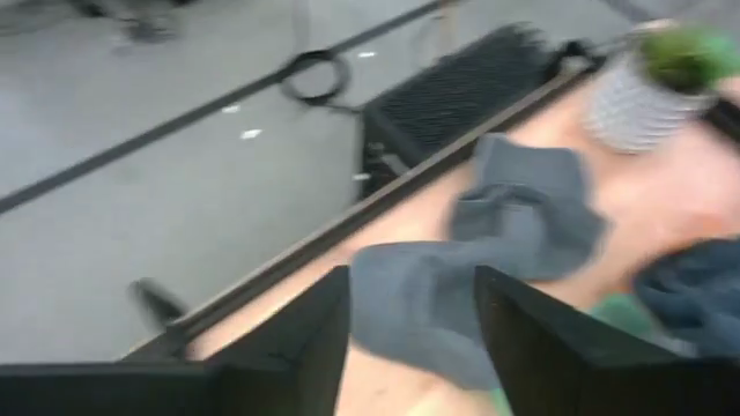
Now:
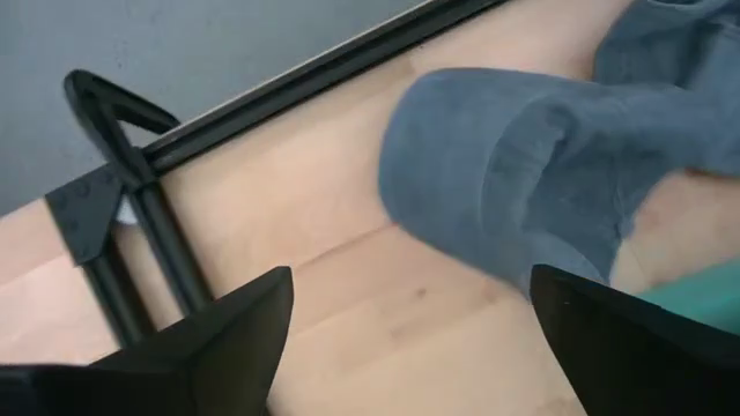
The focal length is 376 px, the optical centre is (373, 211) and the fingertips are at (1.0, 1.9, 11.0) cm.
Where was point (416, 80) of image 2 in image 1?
[351, 256]
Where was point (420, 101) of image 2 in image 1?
[355, 267]
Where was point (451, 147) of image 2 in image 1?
[379, 290]
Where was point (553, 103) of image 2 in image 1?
[430, 255]
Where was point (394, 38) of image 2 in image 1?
[332, 235]
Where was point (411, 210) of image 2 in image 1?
[365, 332]
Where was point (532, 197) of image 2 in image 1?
[429, 308]
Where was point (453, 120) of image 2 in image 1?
[378, 274]
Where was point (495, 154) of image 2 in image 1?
[403, 288]
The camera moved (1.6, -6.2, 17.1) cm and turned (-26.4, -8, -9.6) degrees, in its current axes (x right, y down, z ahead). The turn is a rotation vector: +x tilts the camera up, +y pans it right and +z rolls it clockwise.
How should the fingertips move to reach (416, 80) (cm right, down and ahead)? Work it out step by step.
Match in image 1: (351, 256)
Lens distortion: small
With the camera's turn undone = (351, 256) rotated by (26.4, 8, 9.6) degrees = (412, 78)
Parallax in x = 412 - 416 = -4 px, too small to triangulate
Estimated depth ≈ 28.4 cm
Right of the camera = (x - centre x) × depth / focal length = (416 - 373) × 28.4 / 376 = 3.2 cm
Down from the camera = (y - centre y) × depth / focal length = (80 - 211) × 28.4 / 376 = -9.9 cm
From the fingertips = (right, down, depth) - fingertips = (3.2, -9.9, 28.4) - (1.0, 1.9, 11.0) = (2.2, -11.8, 17.4) cm
Would closing now pinch that exact spot? no
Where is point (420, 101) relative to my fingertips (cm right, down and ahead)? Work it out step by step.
Match in image 1: (355, 267)
Lens distortion: small, but the parallax is too slight for a reliable depth
Estimated depth ≈ 27.1 cm
Right of the camera = (x - centre x) × depth / focal length = (420 - 373) × 27.1 / 376 = 3.4 cm
Down from the camera = (y - centre y) × depth / focal length = (101 - 211) × 27.1 / 376 = -7.9 cm
From the fingertips = (right, down, depth) - fingertips = (3.4, -7.9, 27.1) - (1.0, 1.9, 11.0) = (2.4, -9.8, 16.1) cm
Would closing now pinch that exact spot? no
